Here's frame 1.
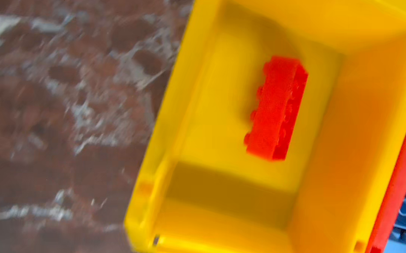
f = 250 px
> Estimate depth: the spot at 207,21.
Around 0.114 m.
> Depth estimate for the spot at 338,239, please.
The camera is 0.134 m from the spot at 338,239.
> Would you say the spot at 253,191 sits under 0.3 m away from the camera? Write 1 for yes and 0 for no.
1
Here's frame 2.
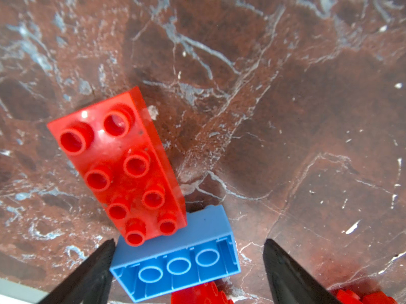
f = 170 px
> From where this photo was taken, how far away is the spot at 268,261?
0.090 m, roughly.
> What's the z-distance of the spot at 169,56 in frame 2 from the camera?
Looks like 0.071 m.
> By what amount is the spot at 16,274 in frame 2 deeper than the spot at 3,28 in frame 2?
Roughly 0.047 m farther from the camera.
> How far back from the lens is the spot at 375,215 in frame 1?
I'd estimate 0.121 m.
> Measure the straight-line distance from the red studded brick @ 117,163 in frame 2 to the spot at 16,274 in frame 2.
I'd say 0.123 m.
